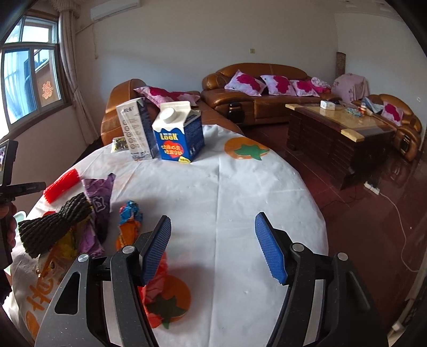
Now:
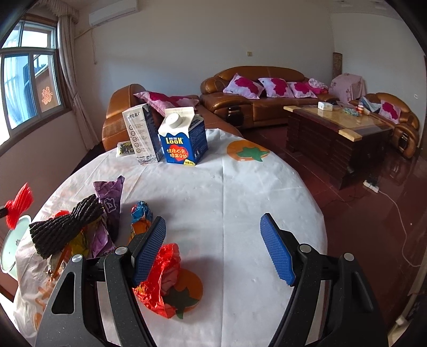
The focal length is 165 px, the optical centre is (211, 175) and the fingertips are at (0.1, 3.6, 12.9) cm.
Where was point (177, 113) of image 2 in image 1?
[172, 108]
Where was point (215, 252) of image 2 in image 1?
[206, 259]
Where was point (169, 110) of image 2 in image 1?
[165, 104]
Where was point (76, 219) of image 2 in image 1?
[64, 218]
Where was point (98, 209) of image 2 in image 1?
[86, 208]
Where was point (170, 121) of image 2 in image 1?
[164, 116]
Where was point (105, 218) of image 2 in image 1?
[93, 218]
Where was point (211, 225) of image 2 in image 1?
[203, 229]
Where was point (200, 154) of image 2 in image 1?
[196, 151]
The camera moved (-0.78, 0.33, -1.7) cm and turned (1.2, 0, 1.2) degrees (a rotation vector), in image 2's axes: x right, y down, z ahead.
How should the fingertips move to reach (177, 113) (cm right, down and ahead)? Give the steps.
Match in image 1: (172, 108)
Lens distortion: small
Corrected for the turn = (172, 108) rotated by (-1.2, 0, -1.2) degrees = (171, 113)
Shift in x = 171 - 177 = -6 px, too small to triangulate
Estimated depth ≈ 29.3 cm
Right of the camera ≈ -6.5 cm
Down from the camera ≈ -11.7 cm
Offset = (right, down, depth) - fingertips = (-6.5, -11.7, 29.3) - (0.1, 3.6, 12.9) = (-6.6, -15.3, 16.4) cm
Would closing now pinch that exact spot? no
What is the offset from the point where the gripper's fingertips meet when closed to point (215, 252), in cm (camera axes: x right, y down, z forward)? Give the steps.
Match in image 1: (206, 259)
Lens distortion: too large to triangulate
Estimated depth ≈ 16.6 cm
Right of the camera ≈ 0.5 cm
Down from the camera ≈ 8.4 cm
Offset = (right, down, depth) - fingertips = (0.5, 8.4, 16.6) - (0.1, 3.6, 12.9) = (0.4, 4.8, 3.7) cm
Would closing now pinch that exact spot? no
